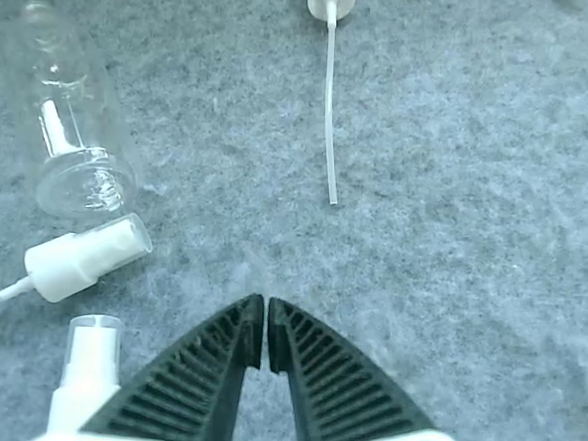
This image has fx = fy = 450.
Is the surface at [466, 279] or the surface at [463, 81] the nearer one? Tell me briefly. The surface at [466, 279], it seems.
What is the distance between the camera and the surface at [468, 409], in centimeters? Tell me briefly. 14.5 centimeters.
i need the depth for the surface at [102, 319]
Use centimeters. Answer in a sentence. The depth is 16.9 centimeters.
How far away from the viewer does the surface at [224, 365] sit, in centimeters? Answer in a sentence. I'd estimate 10.0 centimeters.
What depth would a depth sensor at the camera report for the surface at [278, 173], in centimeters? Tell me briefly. Around 18.9 centimeters.
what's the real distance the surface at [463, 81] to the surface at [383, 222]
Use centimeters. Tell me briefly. Somewhere around 7.8 centimeters.
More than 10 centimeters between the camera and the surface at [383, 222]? Yes.
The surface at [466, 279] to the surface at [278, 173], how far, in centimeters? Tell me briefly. Somewhere around 8.5 centimeters.
